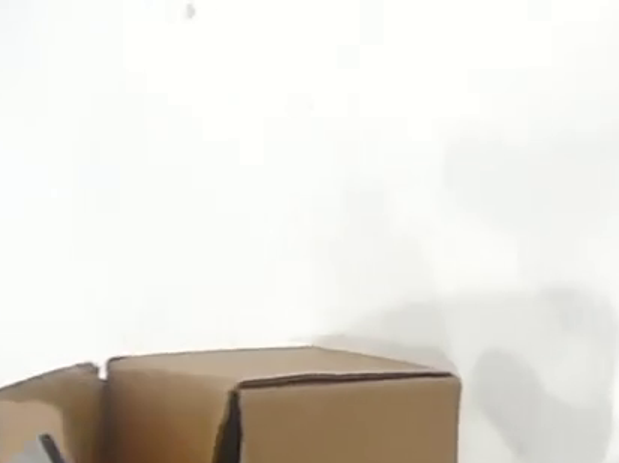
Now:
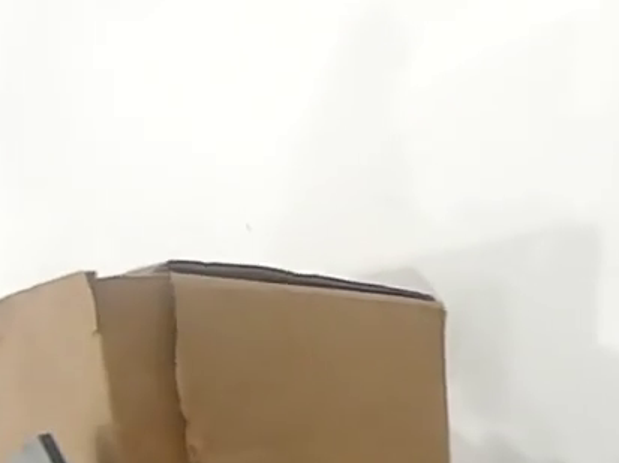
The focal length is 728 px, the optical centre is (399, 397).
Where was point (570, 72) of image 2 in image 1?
[460, 179]
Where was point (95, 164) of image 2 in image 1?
[154, 240]
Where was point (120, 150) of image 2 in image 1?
[172, 230]
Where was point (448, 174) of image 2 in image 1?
[390, 252]
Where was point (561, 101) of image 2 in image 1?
[455, 200]
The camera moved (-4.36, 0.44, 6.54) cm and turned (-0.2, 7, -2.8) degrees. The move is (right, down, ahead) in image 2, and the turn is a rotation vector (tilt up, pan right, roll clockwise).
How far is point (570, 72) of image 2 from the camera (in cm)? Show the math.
Same point in image 1: (460, 179)
Lens distortion: small
With the camera's turn undone = (460, 179) rotated by (0.2, -7, 2.8) degrees = (382, 178)
Disparity in x = 382 - 570 = -188 px
Pixels from centre = 382 - 399 = -17 px
Depth = (focal length * move right - pixels from centre * move ahead) / disparity = (728 * (-4.36) - (-17) * 6.54) / (-188) = (-3174.08 - (-111.18)) / (-188) = -3062.9 / (-188) = 16.3 cm
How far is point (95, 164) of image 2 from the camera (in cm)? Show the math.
Same point in image 1: (154, 240)
Lens distortion: too large to triangulate
Estimated depth ~ 28.8 cm
